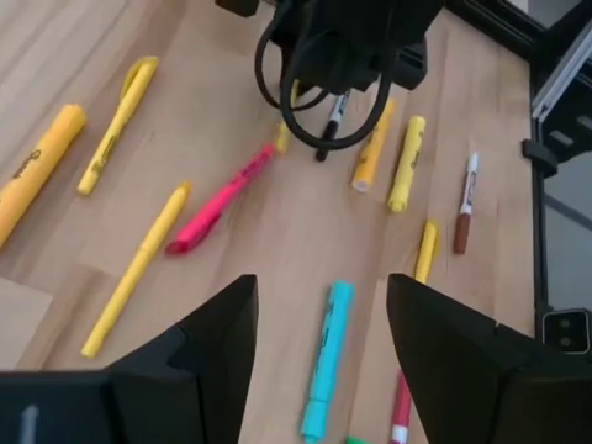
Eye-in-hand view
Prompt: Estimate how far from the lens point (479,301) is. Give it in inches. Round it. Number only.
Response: 16

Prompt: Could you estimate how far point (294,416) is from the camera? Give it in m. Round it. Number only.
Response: 0.29

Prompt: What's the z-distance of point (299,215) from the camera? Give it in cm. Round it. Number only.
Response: 35

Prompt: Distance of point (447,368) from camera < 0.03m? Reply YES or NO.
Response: NO.

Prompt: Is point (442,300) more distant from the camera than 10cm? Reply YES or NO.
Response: NO.

